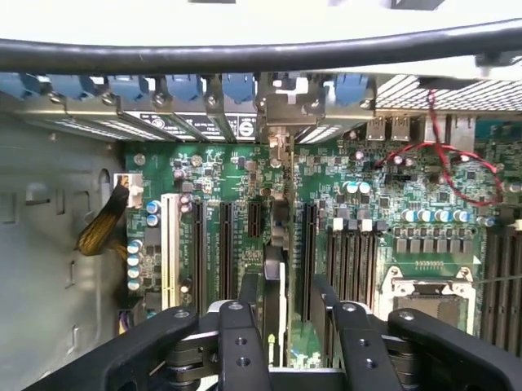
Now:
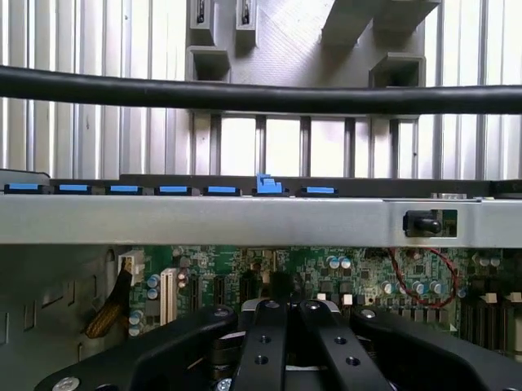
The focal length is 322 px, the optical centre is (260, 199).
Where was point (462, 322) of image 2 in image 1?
[487, 254]
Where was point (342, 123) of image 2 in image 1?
hidden
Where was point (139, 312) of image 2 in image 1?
[137, 241]
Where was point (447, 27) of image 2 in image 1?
out of view
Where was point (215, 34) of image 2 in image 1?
out of view
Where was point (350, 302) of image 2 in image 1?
[369, 229]
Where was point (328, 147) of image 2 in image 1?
hidden
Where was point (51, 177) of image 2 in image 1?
hidden
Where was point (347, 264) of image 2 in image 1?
[366, 188]
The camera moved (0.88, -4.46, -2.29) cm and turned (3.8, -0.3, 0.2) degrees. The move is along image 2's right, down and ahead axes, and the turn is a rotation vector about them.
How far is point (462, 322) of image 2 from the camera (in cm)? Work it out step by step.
In image 1: (487, 254)
Lens distortion: small
With the camera's turn undone = (487, 254) rotated by (-3.8, 0.3, -0.2) degrees = (493, 276)
Shift in y = 276 - 322 = -46 px
Pixels from centre = 276 - 199 = 77 px
Depth = (focal length * move down - pixels from centre * move ahead) / shift = (322 * (-4.46) - 77 * (-2.29)) / (-46) = (-1436.12 - (-176.33)) / (-46) = -1259.79 / (-46) = 27.4 cm
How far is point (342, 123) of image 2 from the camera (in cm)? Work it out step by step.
In image 1: hidden, so can't triangulate
Depth ≈ 28.4 cm
